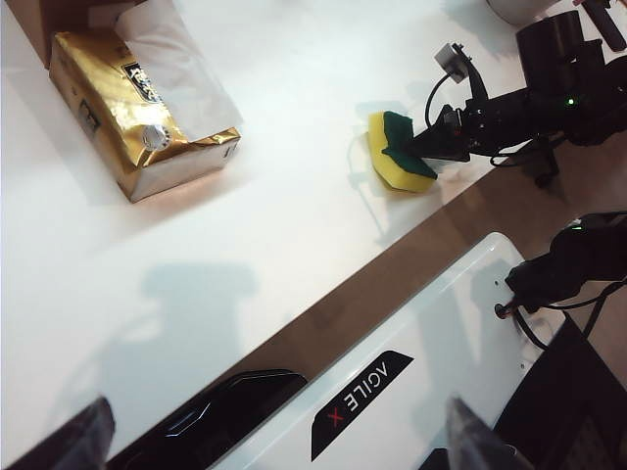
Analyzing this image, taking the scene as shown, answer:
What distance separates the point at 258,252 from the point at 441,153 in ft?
0.835

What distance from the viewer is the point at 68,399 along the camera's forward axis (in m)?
0.317

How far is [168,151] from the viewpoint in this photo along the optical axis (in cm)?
35.8

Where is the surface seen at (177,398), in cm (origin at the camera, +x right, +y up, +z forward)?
(-11.3, -12.7, 35.0)

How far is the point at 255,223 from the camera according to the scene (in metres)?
0.439

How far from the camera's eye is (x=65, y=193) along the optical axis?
367 millimetres

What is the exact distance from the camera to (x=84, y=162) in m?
0.383

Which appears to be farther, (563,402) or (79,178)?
(563,402)

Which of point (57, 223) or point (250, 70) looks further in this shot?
point (250, 70)

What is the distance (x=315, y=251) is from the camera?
0.461 m

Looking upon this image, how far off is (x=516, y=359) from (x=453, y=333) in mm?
101

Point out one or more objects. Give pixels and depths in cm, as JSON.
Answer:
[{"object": "sponge", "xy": [399, 151], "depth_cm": 54.6}, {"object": "tissue pack", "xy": [138, 109], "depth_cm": 35.8}]

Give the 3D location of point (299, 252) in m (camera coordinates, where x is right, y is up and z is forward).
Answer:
(-0.023, -0.016, 0.452)

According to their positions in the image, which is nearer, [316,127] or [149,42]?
[149,42]

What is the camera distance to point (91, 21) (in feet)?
1.220

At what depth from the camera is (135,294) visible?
36.3cm

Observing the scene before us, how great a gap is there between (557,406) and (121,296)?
0.499 metres

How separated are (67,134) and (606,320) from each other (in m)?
2.280
